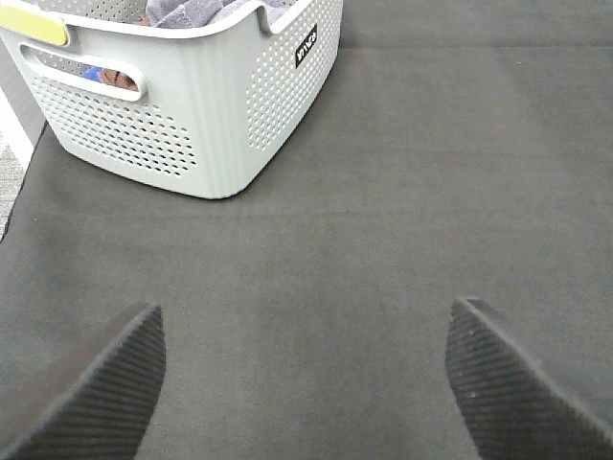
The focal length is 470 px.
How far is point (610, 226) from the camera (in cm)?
47.0
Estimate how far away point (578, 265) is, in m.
0.438
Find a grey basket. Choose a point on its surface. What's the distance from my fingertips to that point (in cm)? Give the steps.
Where the fingertips would meet: at (304, 333), depth: about 12.1 cm
Grey basket: at (201, 135), depth: about 41.0 cm
Ahead = object depth - fingertip depth = 41.0 - 12.1 = 28.9 cm
Right of the fingertips: about -8.9 cm
Down from the fingertips: about -9.5 cm
Total distance = sqrt(ahead^2 + right^2 + down^2) = sqrt(28.9^2 + (-8.9)^2 + (-9.5)^2) = 31.7 cm
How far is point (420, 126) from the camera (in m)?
0.573
